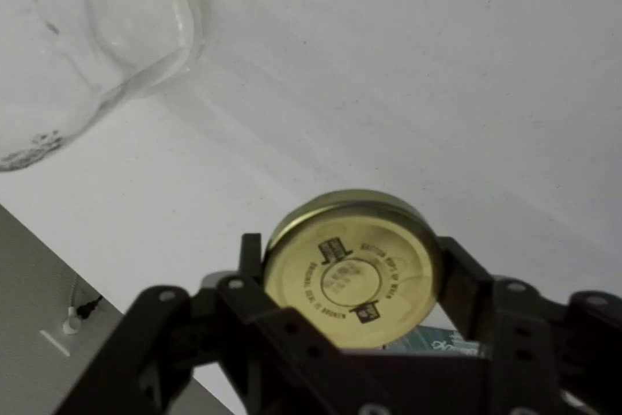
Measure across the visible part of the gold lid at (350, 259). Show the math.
Actual span ≈ 6.2 cm
Opposite edges: (288, 215), (428, 315)
Apparent span = √((428 - 288)² + (315 - 215)²) = 172 px
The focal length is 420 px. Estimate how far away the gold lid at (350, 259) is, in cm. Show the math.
Depth = focal length × actual span / apparent span = 420 × 6.2 / 172 = 15.1 cm
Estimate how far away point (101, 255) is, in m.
0.378
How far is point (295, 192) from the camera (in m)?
0.301
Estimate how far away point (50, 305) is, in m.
0.814
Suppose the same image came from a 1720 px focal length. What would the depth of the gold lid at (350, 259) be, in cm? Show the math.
Depth = focal length × actual span / apparent span = 1720 × 6.2 / 172 = 62.0 cm
